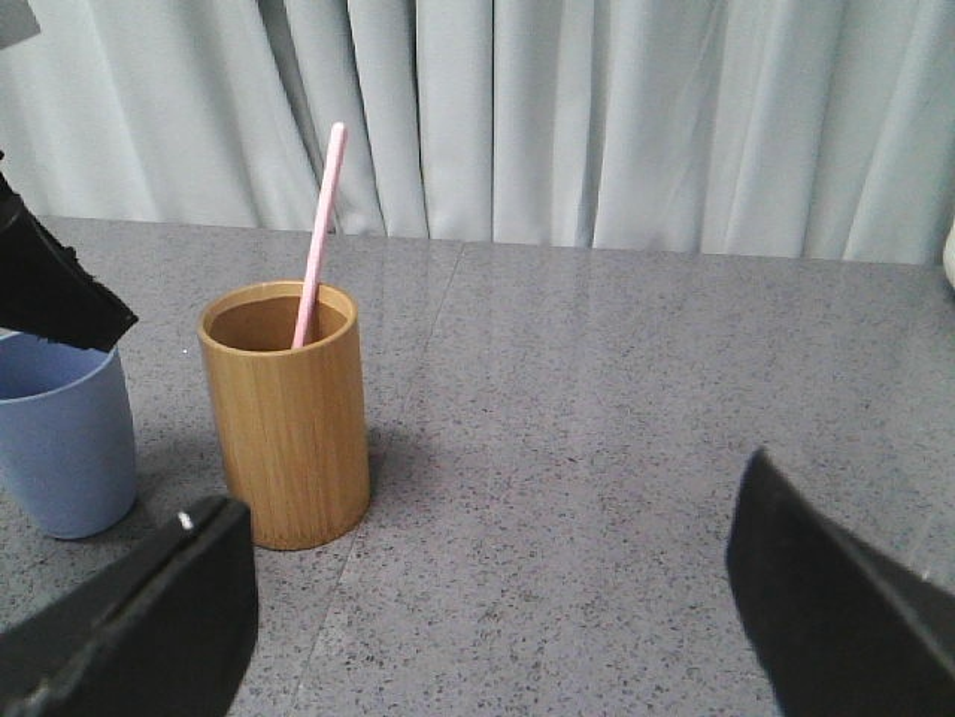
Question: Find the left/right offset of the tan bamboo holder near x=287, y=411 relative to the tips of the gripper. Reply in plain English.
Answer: 0.097 meters to the left.

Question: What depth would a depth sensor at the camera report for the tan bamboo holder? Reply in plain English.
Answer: Depth: 0.368 meters.

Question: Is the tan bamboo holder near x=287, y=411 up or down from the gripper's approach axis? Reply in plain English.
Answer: It's down in the gripper's frame.

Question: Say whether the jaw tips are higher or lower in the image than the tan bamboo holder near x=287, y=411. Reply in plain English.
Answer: The jaw tips are lower in the image.

